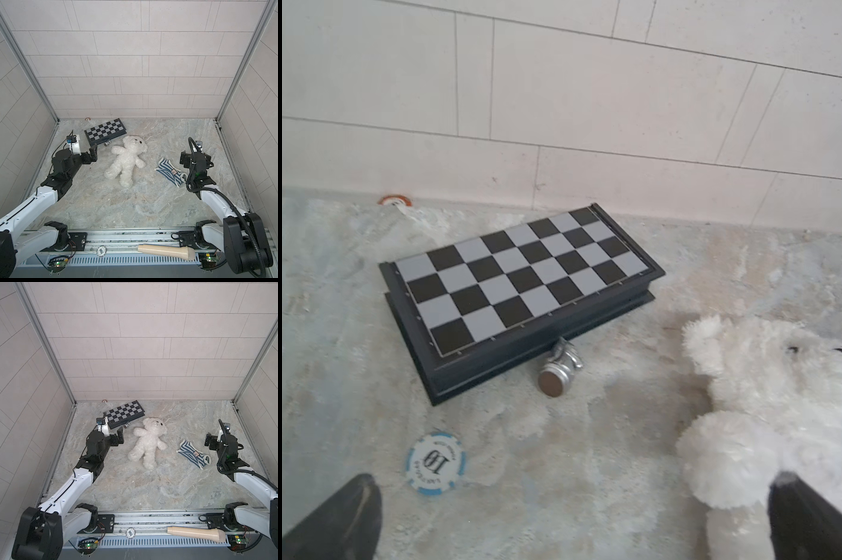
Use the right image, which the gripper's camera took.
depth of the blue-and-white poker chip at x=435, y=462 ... 286 mm
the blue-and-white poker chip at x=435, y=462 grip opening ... 40 mm
